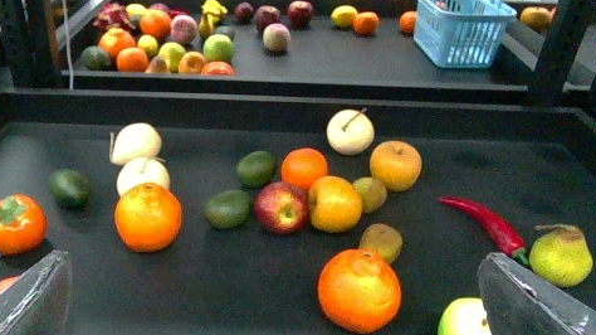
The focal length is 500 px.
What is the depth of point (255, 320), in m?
0.629
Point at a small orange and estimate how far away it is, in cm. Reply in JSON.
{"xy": [304, 168], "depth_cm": 81.7}
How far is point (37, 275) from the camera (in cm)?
8.9
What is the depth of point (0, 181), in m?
0.896
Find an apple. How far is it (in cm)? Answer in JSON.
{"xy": [281, 207], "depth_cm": 74.3}
